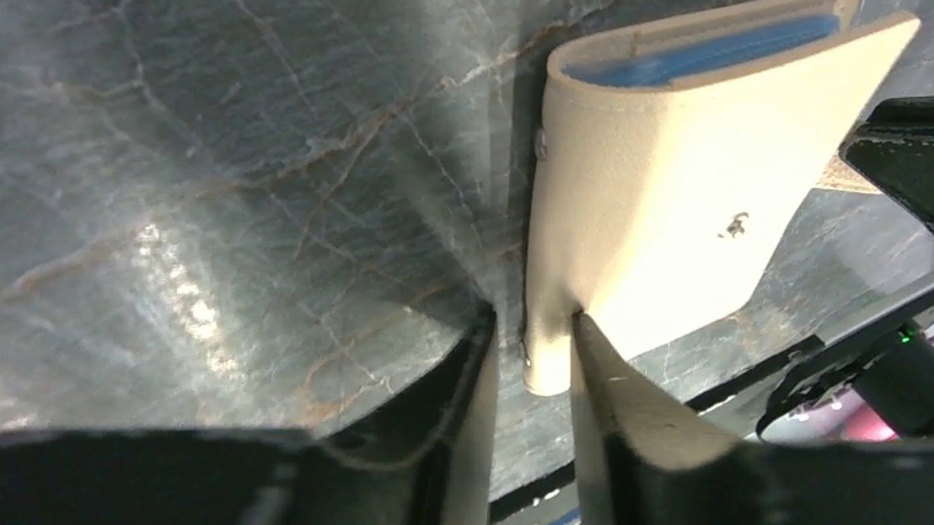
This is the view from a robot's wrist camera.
[request] Left or right of the gripper: the card holder at pixel (674, 185)?
[reply] right
